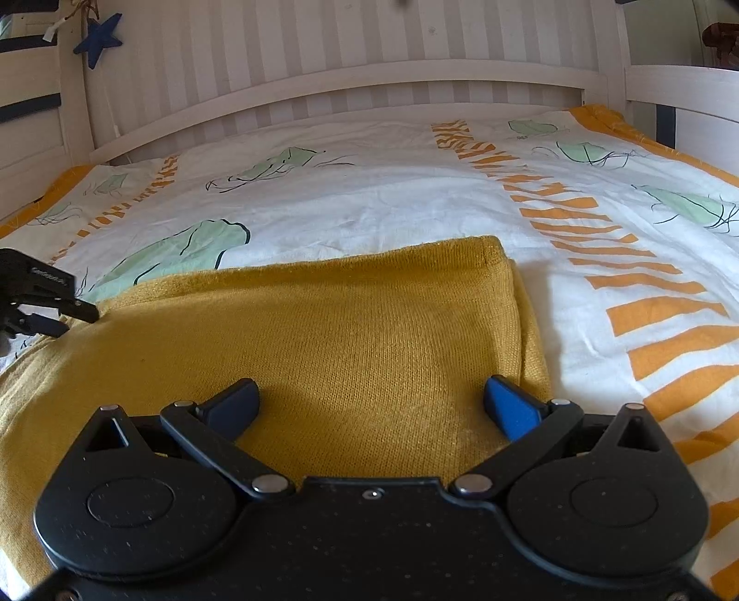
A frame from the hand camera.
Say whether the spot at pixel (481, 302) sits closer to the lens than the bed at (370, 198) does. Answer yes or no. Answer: yes
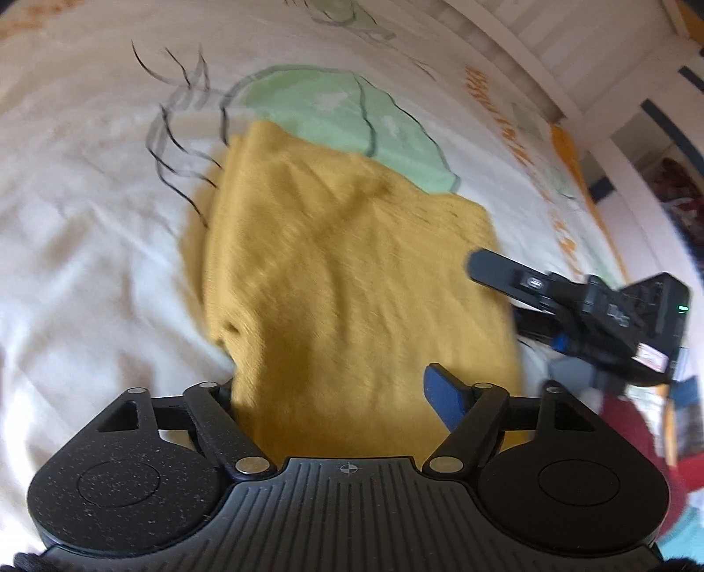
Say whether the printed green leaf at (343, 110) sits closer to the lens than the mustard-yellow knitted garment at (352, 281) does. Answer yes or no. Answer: no
